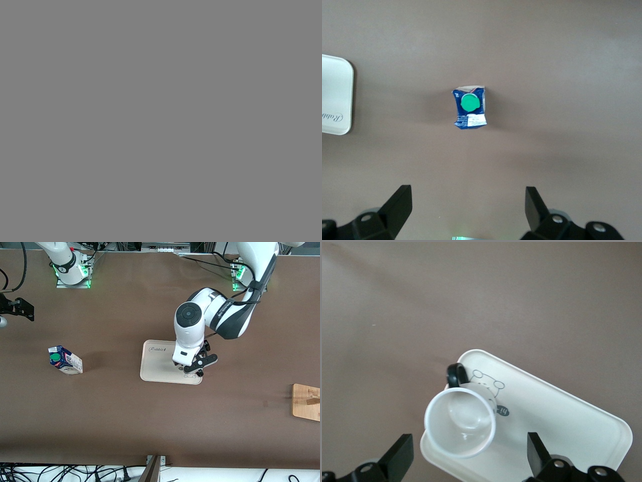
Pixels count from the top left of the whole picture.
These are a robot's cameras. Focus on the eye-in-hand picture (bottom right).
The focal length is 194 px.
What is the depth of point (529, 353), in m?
0.326
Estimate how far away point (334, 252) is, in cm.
36.1
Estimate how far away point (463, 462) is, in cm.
34.6
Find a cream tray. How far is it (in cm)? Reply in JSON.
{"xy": [562, 414], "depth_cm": 32.2}
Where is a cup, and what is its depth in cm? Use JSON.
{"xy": [461, 422], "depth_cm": 34.4}
